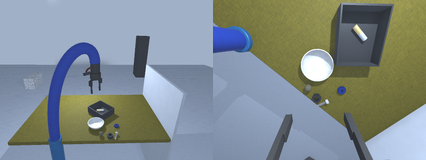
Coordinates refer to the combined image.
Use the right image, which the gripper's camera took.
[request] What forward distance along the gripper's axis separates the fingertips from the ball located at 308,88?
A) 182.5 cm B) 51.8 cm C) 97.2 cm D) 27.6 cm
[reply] D) 27.6 cm
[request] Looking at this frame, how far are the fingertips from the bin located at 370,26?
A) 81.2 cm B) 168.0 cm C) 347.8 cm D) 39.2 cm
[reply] D) 39.2 cm
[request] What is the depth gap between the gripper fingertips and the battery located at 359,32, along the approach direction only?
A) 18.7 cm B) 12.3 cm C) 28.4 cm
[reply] C) 28.4 cm
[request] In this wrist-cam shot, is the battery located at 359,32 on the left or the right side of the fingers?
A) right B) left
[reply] A) right
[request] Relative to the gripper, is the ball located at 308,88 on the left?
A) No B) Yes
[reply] B) Yes
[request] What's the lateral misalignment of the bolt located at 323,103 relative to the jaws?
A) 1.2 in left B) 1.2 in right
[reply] B) 1.2 in right
